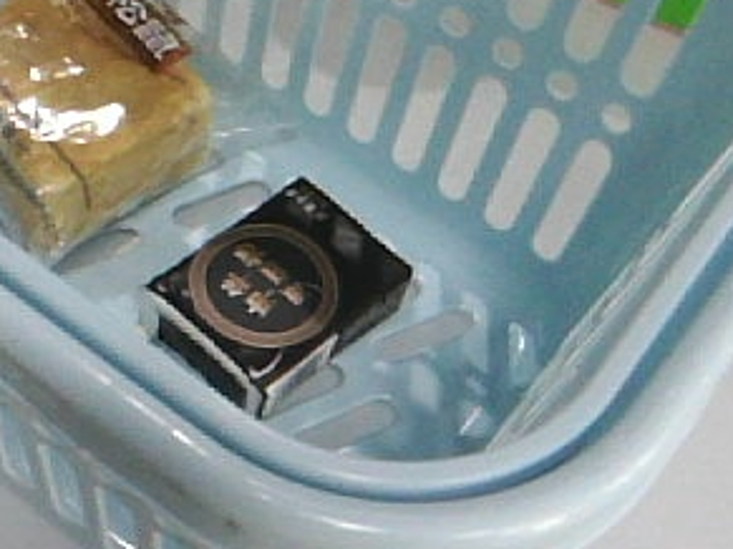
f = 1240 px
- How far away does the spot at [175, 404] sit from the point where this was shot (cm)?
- Approximately 19.6cm.
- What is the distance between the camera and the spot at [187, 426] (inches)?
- 7.6in, roughly.
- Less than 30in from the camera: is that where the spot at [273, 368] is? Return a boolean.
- True
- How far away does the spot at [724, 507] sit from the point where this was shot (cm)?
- I'd estimate 41.9cm.
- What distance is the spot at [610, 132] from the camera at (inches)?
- That's 15.0in.
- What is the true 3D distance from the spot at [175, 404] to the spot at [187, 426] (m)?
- It comes to 0.005m.
